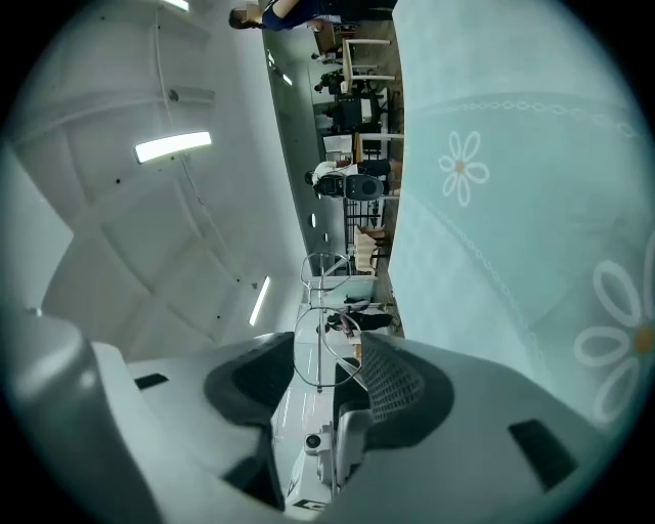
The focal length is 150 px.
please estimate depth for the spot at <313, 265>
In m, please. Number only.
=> 5.13
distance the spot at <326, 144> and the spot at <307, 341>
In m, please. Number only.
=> 3.90
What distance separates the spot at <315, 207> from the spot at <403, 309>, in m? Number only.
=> 5.28
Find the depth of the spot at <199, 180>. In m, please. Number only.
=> 2.24
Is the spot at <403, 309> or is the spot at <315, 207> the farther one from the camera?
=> spot at <315, 207>
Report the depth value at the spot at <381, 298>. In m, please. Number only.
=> 3.80
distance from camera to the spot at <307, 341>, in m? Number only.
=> 3.45
